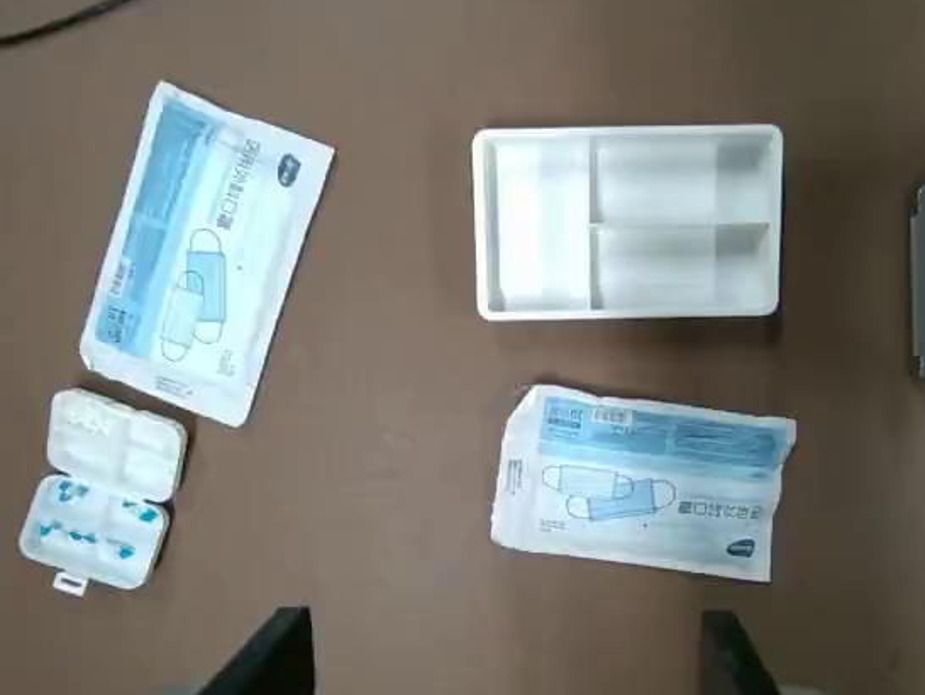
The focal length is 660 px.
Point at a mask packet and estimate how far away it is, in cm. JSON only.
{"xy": [224, 189], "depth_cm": 52.8}
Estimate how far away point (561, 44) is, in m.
0.519
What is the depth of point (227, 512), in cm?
57.3
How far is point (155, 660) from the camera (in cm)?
59.4
